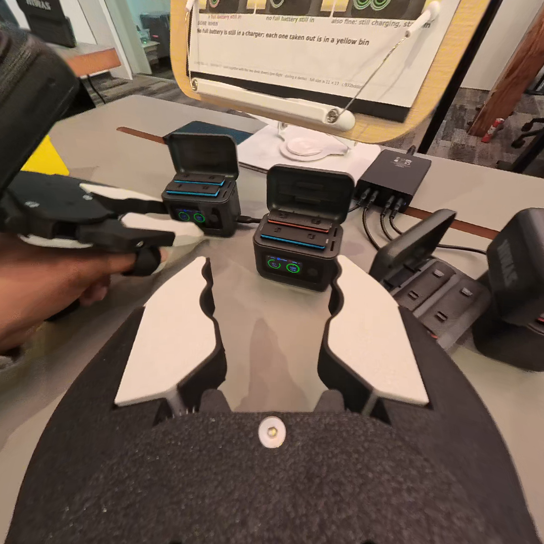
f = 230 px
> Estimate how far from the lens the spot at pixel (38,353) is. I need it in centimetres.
Roughly 19.2 centimetres.
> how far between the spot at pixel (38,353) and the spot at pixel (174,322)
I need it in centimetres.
Roughly 20.2 centimetres.
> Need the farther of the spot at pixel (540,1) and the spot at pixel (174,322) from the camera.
The spot at pixel (540,1).
